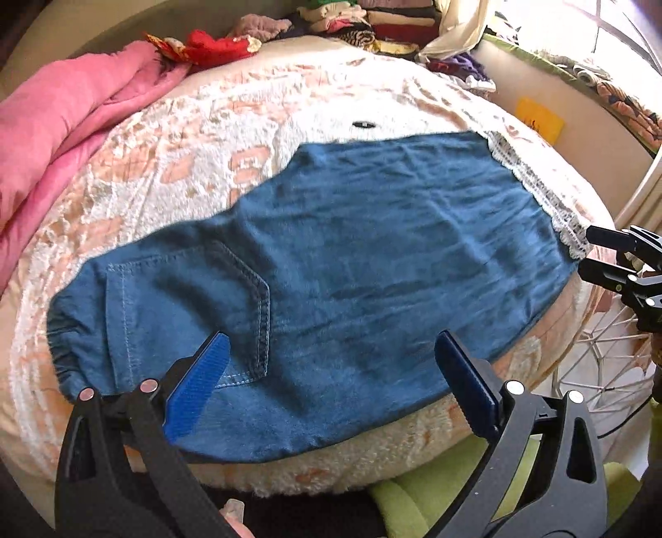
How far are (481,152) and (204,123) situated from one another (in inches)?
15.29

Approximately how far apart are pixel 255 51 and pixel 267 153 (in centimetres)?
95.8

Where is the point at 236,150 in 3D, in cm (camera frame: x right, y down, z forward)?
(-11.0, -13.3, 26.4)

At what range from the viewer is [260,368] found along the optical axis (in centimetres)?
13.5

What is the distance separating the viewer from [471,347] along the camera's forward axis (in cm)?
14.7

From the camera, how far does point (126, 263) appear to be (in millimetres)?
143

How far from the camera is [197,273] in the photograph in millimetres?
157

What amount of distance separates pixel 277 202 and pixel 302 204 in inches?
0.78

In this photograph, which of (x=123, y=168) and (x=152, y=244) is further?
(x=123, y=168)

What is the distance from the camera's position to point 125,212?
21.8 centimetres

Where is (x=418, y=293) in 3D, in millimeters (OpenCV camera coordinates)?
(60, 20, 166)

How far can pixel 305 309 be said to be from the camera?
6.19 inches

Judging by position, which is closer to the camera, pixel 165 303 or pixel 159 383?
pixel 159 383

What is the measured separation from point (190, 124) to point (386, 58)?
2.081ft

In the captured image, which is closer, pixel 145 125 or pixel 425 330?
pixel 425 330

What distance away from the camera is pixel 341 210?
19.5 cm

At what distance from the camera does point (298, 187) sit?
0.201m
